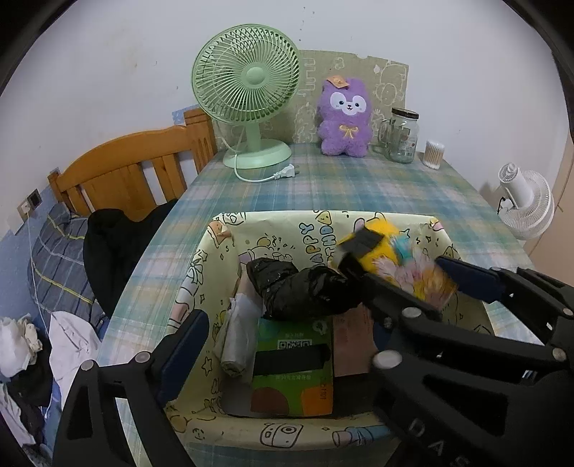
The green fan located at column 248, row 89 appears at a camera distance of thirty-one centimetres.
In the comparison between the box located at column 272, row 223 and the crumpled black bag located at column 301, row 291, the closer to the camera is the crumpled black bag.
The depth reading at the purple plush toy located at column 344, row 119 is forty-five centimetres.
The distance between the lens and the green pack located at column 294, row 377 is twelve centimetres.
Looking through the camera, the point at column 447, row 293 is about ten centimetres away.
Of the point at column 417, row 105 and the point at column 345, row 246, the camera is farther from the point at column 417, row 105.
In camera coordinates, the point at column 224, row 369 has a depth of fourteen centimetres.
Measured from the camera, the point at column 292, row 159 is fifty centimetres away.
